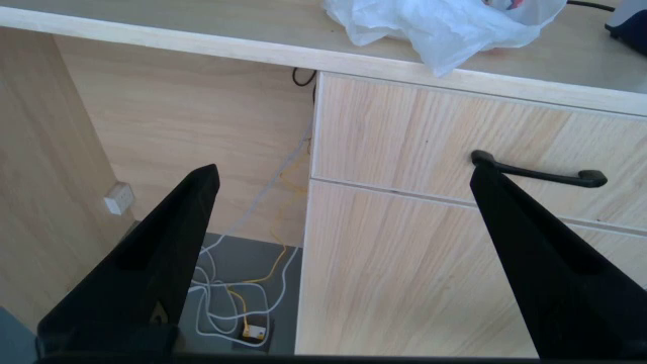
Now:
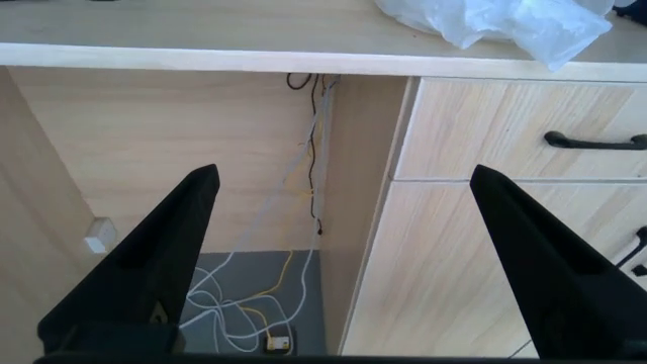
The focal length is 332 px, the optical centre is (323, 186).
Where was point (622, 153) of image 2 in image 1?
[569, 188]
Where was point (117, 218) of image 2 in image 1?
[136, 185]
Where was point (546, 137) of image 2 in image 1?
[472, 155]
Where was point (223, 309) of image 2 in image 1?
[212, 289]
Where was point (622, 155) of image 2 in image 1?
[570, 190]
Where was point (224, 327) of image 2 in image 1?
[209, 305]
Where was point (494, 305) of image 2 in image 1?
[452, 339]
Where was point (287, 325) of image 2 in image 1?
[267, 316]
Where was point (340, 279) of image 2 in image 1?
hidden
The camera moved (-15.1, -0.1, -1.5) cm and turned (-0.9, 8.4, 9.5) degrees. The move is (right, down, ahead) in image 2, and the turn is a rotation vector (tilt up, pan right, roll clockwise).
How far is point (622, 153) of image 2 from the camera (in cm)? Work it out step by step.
In image 1: (569, 188)
Lens distortion: small
Corrected for the turn = (569, 188) rotated by (0.9, -8.4, -9.5) degrees = (498, 150)
Parallax in x = 498 − 622 = -124 px
Pixels from centre = 498 − 323 = 175 px
Depth = (focal length × move right − pixels from centre × move ahead) ÷ parallax = (332 × (-15.1) − 175 × (-1.5)) ÷ (-124) = (-5013.2 − (-262.5)) ÷ (-124) = -4750.7 ÷ (-124) = 38.3 cm
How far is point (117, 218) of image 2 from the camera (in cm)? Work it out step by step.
In image 1: (136, 185)
Lens distortion: small
Corrected for the turn = (136, 185) rotated by (0.9, -8.4, -9.5) degrees = (68, 218)
Parallax in x = 68 − 117 = -49 px
Pixels from centre = 68 − 323 = -255 px
Depth = (focal length × move right − pixels from centre × move ahead) ÷ parallax = (332 × (-15.1) − (-255) × (-1.5)) ÷ (-49) = (-5013.2 − 382.5) ÷ (-49) = -5395.7 ÷ (-49) = 110.1 cm
